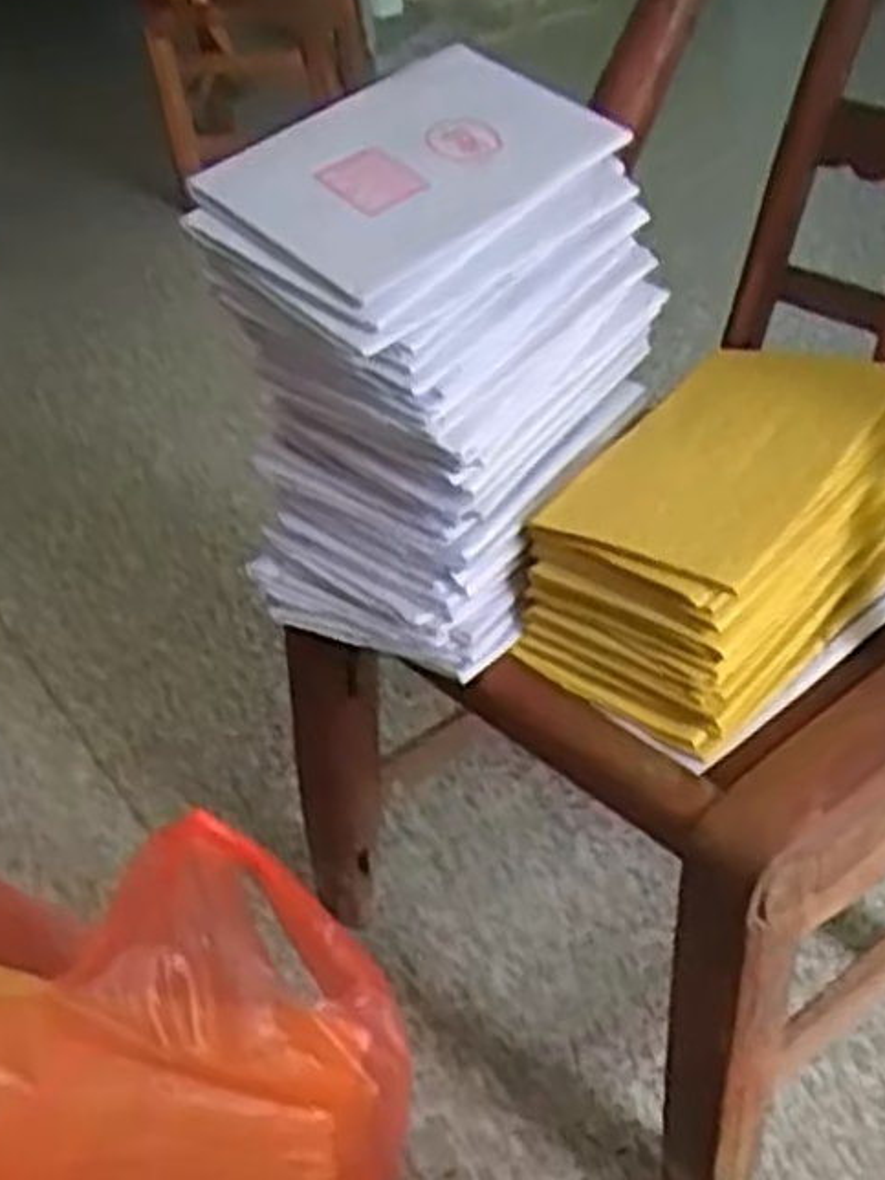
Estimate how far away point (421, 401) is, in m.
0.664
